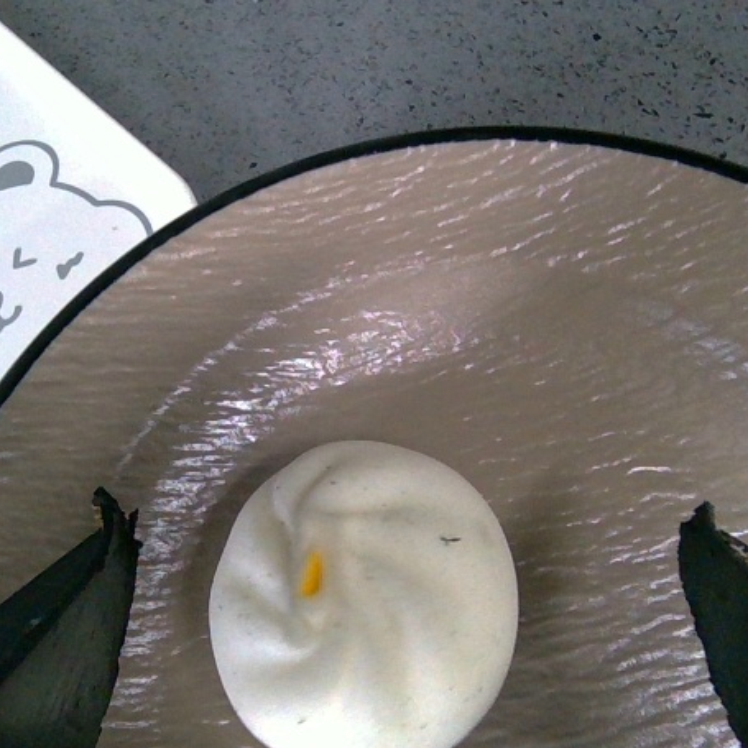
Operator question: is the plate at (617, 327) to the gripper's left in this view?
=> No.
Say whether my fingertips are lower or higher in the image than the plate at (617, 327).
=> Lower.
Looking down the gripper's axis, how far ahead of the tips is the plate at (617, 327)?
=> 55 millimetres.
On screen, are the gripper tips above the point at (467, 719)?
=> Yes.
